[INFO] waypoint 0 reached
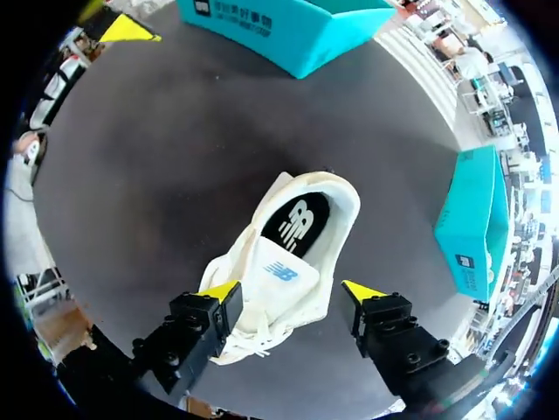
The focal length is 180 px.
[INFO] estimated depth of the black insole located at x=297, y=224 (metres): 0.209
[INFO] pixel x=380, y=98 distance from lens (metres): 0.283
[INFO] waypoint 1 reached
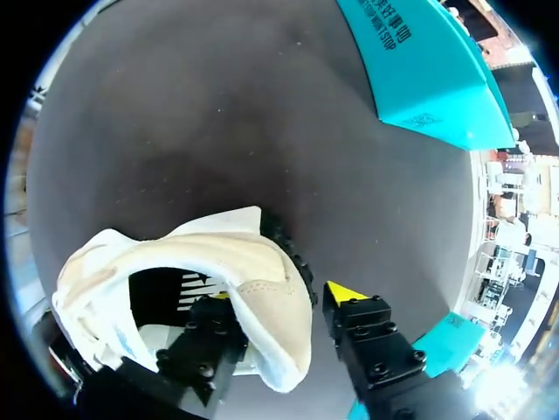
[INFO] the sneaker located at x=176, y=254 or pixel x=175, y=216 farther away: pixel x=175, y=216
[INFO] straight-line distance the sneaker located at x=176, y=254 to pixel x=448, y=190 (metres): 0.364
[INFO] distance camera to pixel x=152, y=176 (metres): 0.127
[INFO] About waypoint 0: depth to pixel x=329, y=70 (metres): 0.257
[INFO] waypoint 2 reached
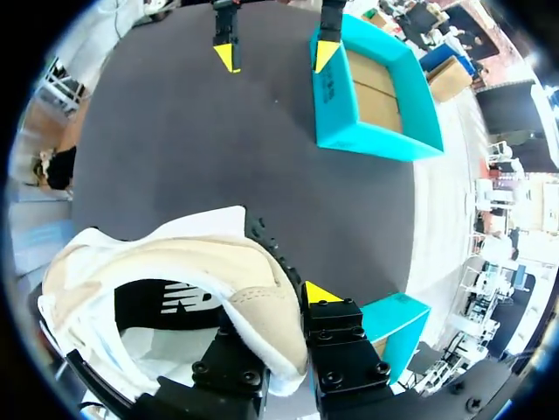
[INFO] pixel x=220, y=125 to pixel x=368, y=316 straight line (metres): 0.556
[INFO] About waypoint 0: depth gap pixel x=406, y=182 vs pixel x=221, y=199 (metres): 0.071
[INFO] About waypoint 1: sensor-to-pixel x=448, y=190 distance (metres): 0.230
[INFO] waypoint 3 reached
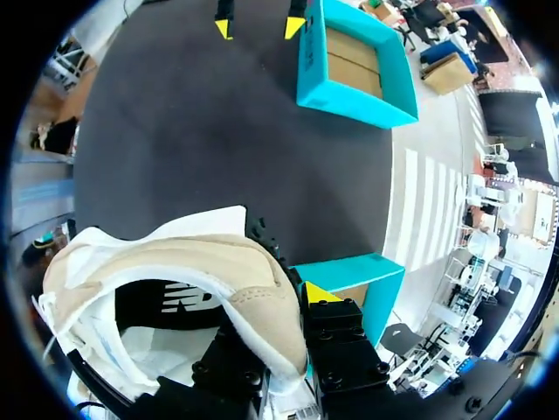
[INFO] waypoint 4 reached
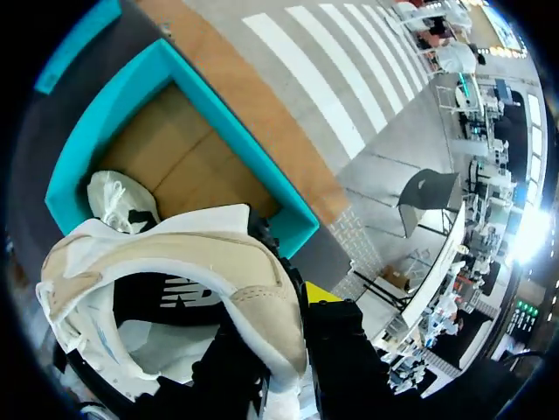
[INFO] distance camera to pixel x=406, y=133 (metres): 1.633
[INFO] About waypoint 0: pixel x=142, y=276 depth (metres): 0.201
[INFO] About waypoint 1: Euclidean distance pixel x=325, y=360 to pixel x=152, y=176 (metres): 0.304
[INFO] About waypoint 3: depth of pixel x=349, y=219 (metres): 0.497
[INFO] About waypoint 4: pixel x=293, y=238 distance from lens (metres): 0.283
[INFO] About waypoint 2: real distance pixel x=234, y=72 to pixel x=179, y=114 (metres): 0.154
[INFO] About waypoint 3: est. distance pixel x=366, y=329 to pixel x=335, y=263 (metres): 0.348
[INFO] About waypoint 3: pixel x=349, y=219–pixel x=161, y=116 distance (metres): 0.548
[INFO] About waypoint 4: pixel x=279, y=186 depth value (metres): 0.258
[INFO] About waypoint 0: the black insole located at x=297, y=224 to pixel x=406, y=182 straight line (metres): 0.243
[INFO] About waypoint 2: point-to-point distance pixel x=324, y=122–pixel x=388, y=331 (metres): 0.469
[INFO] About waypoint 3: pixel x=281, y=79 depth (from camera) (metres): 0.365
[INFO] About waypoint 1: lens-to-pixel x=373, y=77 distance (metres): 0.160
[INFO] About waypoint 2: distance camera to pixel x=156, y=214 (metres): 0.290
